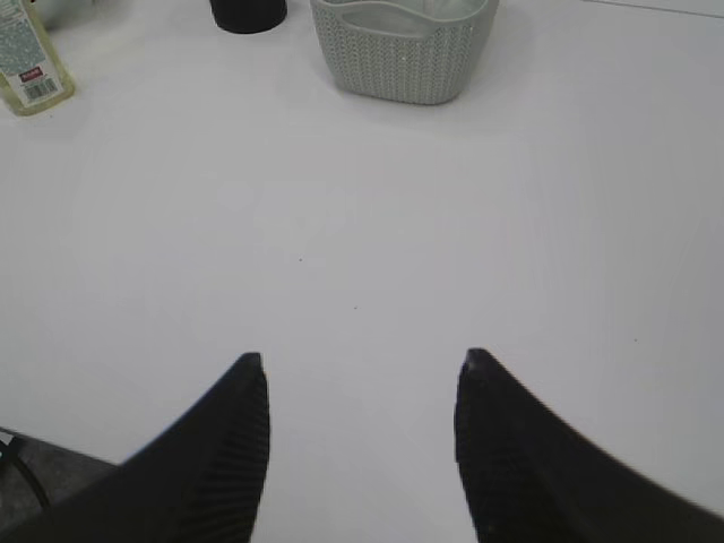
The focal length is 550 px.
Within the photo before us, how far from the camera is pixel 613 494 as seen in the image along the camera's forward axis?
68 millimetres

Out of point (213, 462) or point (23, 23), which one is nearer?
point (213, 462)

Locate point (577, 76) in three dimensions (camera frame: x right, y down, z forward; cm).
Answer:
(19.9, -16.3, 52.3)

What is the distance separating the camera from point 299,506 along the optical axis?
1.010ft

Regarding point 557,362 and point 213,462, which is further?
point 557,362

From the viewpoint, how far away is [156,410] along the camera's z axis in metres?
0.34

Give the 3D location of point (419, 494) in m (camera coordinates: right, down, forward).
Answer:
(0.030, 0.135, 0.309)

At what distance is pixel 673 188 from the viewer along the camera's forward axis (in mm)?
438

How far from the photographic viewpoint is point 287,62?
54.8 centimetres

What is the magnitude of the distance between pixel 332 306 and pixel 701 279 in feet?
0.84

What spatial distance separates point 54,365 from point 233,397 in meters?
0.33

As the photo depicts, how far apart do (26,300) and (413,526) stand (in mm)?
301

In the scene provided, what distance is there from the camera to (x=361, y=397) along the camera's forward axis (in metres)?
0.34

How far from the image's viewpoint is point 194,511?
0.07 metres

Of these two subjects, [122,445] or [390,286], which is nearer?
[122,445]

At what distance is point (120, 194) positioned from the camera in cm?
44.9

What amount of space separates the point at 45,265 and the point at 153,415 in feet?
0.51
